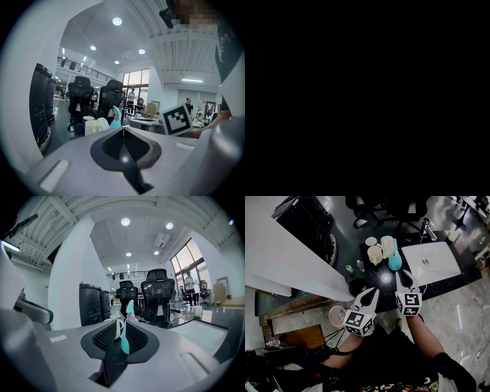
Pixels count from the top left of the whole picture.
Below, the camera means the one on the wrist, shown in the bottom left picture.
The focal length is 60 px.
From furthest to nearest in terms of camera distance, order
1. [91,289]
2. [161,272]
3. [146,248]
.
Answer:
[146,248] → [91,289] → [161,272]

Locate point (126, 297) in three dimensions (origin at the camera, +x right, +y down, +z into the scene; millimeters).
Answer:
(94, 89, 1222)

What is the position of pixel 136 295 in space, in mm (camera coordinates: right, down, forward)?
(271, 60, 1131)

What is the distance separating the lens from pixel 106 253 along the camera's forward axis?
16.610 feet

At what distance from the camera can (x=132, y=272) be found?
6.277 metres

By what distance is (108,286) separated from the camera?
4123mm

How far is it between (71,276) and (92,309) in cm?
67.8

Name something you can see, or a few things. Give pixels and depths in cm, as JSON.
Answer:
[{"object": "spray bottle", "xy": [130, 308], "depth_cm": 19.7}]

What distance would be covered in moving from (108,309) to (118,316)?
1569 mm

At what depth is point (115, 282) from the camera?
19.555 ft

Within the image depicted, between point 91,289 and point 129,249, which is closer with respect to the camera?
point 91,289

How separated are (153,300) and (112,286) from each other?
18.813ft

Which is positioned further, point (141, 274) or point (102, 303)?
point (141, 274)

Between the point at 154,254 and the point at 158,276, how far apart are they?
5982 mm

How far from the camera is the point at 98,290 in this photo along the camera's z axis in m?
1.239

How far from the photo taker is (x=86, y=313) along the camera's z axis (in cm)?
79.8

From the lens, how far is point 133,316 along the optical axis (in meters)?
0.190

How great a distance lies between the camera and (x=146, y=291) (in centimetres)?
80.5
